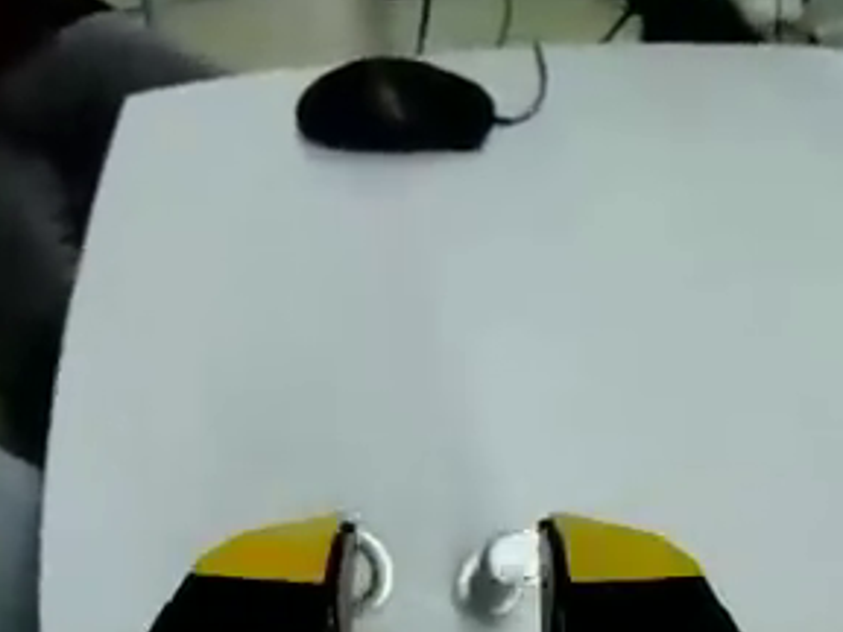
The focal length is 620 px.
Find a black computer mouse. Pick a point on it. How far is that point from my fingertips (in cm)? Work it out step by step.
Where the fingertips would meet: at (469, 503), depth ~ 12.8 cm
Black computer mouse: at (399, 100), depth ~ 34.7 cm
Forward = object depth - fingertip depth = 34.7 - 12.8 = 21.9 cm
Right of the fingertips ~ -2.2 cm
Down from the fingertips ~ -14.1 cm
Total distance = sqrt(forward**2 + right**2 + down**2) = sqrt(21.9**2 + (-2.2)**2 + (-14.1)**2) = 26.1 cm
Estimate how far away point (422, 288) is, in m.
0.292
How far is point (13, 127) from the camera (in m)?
0.679
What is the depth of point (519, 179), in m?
0.337
